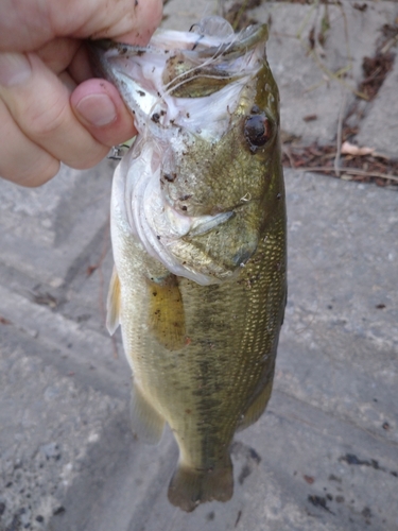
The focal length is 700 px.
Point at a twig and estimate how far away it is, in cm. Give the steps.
Pixel: (340, 135)
Edge pixels: (338, 176), (344, 92)
Apparent size = sqrt((344 - 338)^2 + (176 - 92)^2) = 84 px
Real size: about 9.0 cm
Depth = focal length * real size / apparent size = 700 * 9.0 / 84 = 75.0 cm
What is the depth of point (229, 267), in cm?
43.1
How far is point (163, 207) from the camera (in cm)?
42.0
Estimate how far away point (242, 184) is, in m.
0.418
